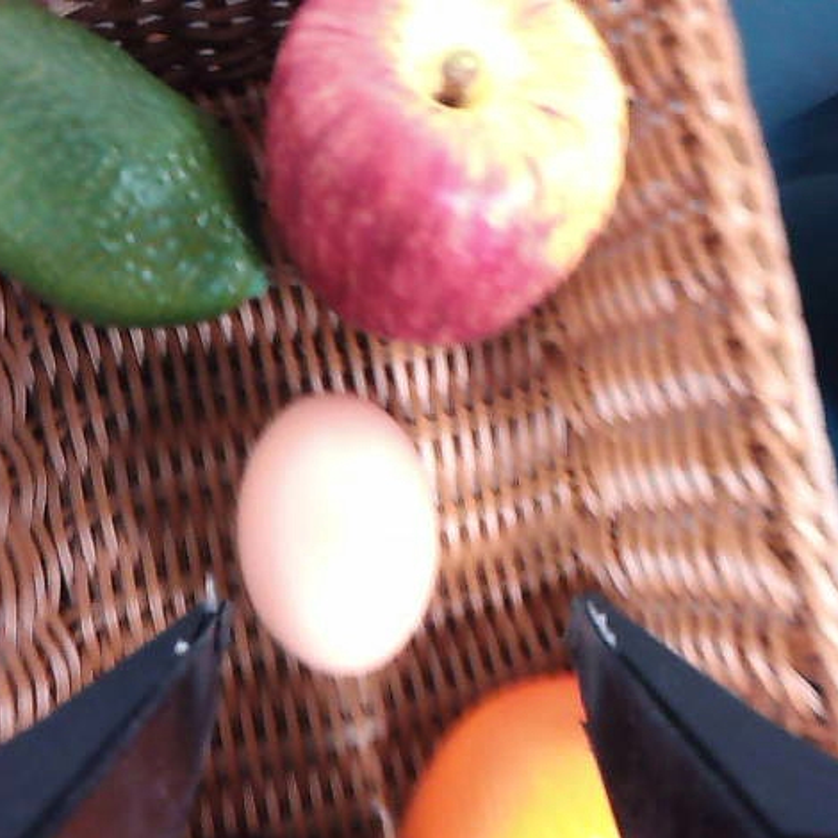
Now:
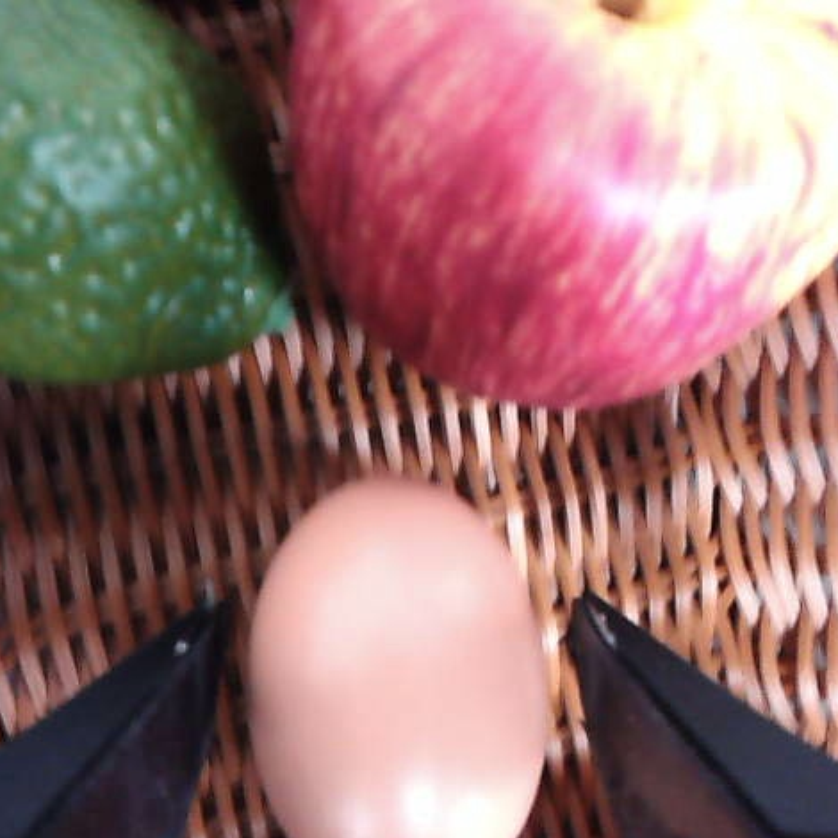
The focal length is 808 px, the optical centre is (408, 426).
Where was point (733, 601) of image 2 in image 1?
[581, 499]
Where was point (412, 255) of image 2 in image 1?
[334, 232]
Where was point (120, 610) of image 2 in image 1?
[148, 498]
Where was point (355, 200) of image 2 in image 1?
[302, 201]
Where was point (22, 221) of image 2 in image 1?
[113, 213]
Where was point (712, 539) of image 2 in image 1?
[564, 456]
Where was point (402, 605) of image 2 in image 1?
[335, 457]
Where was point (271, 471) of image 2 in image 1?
[253, 404]
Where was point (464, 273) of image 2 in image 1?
[362, 241]
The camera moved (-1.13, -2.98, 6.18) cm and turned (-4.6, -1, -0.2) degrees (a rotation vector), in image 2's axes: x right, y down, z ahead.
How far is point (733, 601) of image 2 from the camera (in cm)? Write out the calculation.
Match in image 1: (581, 499)
Lens distortion: small
Corrected for the turn = (581, 499) rotated by (4.6, 1, 0.2) degrees = (595, 435)
Disparity in y = 435 − 601 = -166 px
Pixels from centre = 435 − 426 = 9 px
Depth = (focal length × move down − pixels from centre × move ahead) / disparity = (808 × (-2.98) − 9 × 6.18) / (-166) = (-2407.84 − 55.62) / (-166) = -2463.46 / (-166) = 14.8 cm
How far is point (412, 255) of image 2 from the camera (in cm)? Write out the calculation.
Match in image 1: (334, 232)
Lens distortion: small
Corrected for the turn = (334, 232) rotated by (4.6, 1, 0.2) degrees = (347, 162)
Disparity in y = 162 − 255 = -93 px
Pixels from centre = 162 − 426 = -264 px
Depth = (focal length × move down − pixels from centre × move ahead) / disparity = (808 × (-2.98) − (-264) × 6.18) / (-93) = (-2407.84 − (-1631.52)) / (-93) = -776.32 / (-93) = 8.3 cm
